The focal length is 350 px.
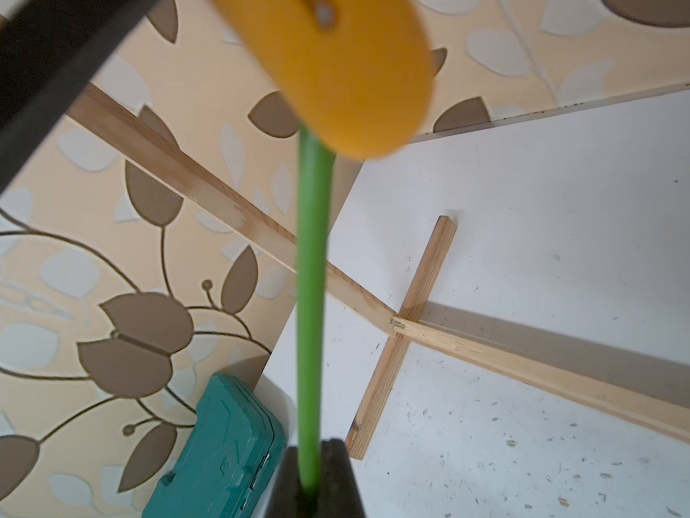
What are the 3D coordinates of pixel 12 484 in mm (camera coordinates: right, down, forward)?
(-435, 275, 400)

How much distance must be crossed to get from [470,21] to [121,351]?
570 mm

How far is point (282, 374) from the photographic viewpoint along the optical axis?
514 millimetres

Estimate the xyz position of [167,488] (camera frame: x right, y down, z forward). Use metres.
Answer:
(-0.265, 0.320, 0.482)

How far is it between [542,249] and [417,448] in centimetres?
20.8

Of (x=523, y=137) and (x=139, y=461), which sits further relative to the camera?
(x=139, y=461)

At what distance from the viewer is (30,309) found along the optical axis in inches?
15.30

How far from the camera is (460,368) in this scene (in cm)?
34.3

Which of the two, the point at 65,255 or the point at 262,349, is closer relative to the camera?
the point at 65,255

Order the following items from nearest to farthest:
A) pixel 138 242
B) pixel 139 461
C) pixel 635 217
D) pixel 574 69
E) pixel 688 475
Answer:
pixel 688 475 < pixel 635 217 < pixel 574 69 < pixel 138 242 < pixel 139 461

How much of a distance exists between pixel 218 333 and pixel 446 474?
0.386 metres

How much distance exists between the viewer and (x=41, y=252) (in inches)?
15.34

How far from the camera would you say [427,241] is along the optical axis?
1.454ft

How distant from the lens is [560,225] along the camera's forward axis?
1.130 ft

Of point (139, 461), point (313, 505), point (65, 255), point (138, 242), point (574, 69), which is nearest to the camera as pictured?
point (313, 505)

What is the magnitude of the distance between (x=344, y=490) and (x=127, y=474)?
0.591 meters

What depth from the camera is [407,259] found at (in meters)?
0.451

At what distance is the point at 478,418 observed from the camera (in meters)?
0.311

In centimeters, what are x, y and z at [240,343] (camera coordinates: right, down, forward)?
(-18.0, 13.5, 57.4)

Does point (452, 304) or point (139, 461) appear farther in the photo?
point (139, 461)

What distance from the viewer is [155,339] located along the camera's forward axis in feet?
1.597

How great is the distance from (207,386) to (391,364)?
33.6 cm

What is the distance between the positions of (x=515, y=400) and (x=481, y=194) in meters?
0.215
